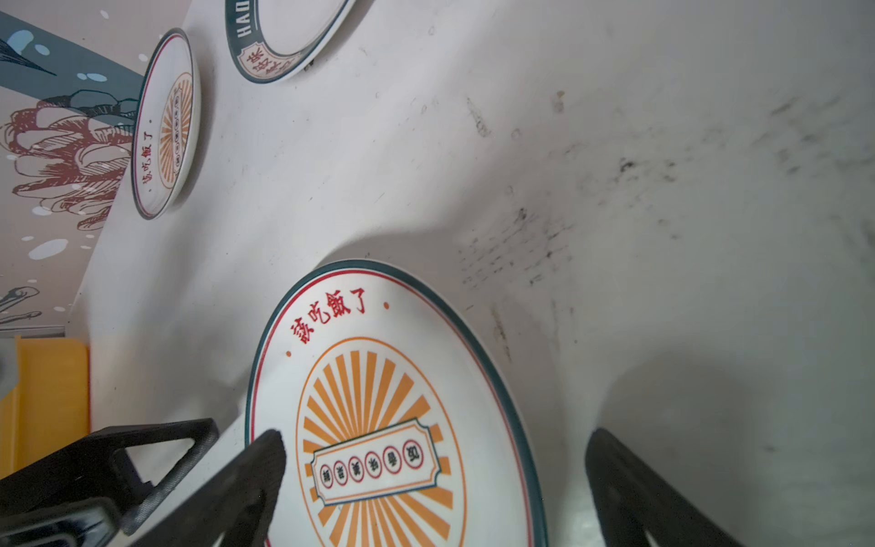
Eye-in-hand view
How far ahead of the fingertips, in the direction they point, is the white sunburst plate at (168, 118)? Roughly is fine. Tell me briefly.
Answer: Still 31 cm.
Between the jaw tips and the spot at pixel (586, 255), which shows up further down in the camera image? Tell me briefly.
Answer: In the camera image, the jaw tips appear further down.
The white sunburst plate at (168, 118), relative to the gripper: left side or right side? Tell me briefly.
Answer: Easy: left.
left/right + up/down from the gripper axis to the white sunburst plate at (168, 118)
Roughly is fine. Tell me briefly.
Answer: Shift 29 cm left and 7 cm up.
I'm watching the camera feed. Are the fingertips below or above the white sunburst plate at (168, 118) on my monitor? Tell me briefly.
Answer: In the photo, the fingertips are below the white sunburst plate at (168, 118).
